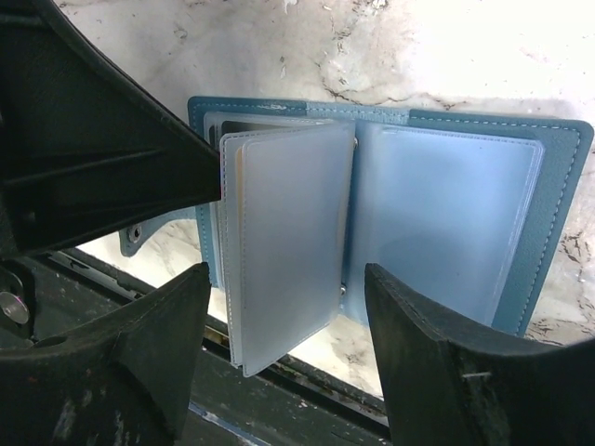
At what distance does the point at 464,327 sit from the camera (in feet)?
0.269

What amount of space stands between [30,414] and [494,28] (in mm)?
160

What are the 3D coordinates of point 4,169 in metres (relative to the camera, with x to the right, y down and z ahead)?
(-0.079, -0.015, 0.096)

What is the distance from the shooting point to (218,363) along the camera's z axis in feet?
0.802

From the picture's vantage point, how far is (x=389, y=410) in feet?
0.359

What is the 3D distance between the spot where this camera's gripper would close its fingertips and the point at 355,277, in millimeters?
37

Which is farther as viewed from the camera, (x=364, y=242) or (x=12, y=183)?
(x=364, y=242)

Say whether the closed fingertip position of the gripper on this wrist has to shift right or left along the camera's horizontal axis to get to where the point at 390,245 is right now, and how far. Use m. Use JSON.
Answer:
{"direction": "right", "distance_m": 0.044}

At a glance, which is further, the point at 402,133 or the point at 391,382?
the point at 402,133

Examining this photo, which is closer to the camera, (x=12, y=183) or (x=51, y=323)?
(x=12, y=183)

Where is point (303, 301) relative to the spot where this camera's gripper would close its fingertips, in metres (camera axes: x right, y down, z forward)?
(0.007, 0.012, 0.004)

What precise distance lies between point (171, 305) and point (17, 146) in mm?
62

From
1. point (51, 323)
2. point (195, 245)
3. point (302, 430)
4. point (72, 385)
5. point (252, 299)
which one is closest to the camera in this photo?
point (72, 385)

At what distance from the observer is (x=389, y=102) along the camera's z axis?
0.472 ft

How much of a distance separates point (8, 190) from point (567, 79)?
17.5cm

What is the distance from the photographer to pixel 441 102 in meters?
0.138

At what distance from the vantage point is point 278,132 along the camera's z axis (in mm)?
119

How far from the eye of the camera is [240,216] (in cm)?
11.6

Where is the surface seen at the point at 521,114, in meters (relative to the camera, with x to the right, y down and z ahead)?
(0.080, -0.040, 0.130)

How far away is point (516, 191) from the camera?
125 mm

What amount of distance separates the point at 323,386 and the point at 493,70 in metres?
0.192

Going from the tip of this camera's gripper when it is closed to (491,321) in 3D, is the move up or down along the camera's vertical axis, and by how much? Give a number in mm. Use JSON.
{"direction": "down", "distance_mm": 19}

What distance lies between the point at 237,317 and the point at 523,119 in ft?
0.393

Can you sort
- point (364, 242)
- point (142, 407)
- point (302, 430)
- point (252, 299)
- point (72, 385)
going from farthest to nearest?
point (302, 430)
point (364, 242)
point (252, 299)
point (142, 407)
point (72, 385)

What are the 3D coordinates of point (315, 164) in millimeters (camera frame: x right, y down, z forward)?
(6, -22, 133)

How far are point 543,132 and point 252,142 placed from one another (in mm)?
96

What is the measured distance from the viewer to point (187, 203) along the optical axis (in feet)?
0.458
